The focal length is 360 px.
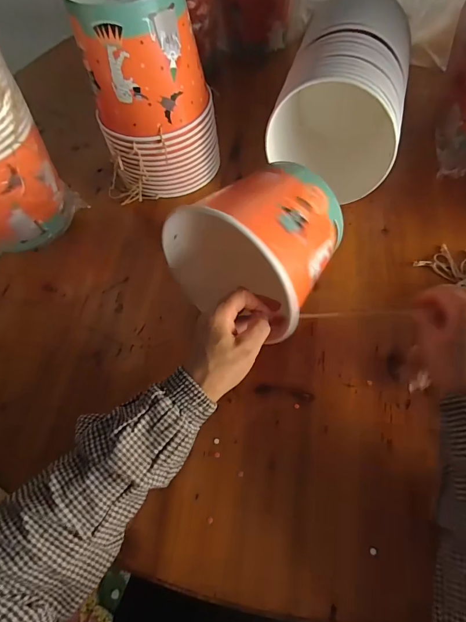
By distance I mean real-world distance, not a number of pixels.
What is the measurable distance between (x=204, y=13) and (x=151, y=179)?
1.248ft

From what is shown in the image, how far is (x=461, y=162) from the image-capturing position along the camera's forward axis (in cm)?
50.7

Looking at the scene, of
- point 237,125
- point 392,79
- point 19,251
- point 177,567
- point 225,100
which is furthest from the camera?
point 225,100

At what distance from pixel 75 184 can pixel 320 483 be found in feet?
1.872

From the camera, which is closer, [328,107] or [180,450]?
[180,450]

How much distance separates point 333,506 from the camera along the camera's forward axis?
317mm

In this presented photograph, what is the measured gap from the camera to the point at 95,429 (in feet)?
1.008

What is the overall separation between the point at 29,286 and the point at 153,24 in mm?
346

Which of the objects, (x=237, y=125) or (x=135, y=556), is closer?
(x=135, y=556)

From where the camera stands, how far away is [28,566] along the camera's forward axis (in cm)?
26.8

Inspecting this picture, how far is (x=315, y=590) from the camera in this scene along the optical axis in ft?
0.928

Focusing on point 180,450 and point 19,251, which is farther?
point 19,251

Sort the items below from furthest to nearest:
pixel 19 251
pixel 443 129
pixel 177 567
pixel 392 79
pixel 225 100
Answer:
pixel 225 100, pixel 443 129, pixel 19 251, pixel 392 79, pixel 177 567

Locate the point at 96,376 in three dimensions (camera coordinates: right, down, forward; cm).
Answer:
(-15.6, 7.7, 41.6)

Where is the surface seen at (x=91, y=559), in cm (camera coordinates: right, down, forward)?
(-11.7, 20.7, 29.3)

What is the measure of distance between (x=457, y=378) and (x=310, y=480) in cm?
15.9

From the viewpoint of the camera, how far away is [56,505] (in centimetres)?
28.3

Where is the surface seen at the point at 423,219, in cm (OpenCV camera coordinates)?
(27.0, -12.7, 50.1)

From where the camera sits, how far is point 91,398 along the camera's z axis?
15.81 inches

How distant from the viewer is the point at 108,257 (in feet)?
1.690

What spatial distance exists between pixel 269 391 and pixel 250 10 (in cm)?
75.0

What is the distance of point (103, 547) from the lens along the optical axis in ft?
0.970

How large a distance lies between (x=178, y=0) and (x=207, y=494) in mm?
530
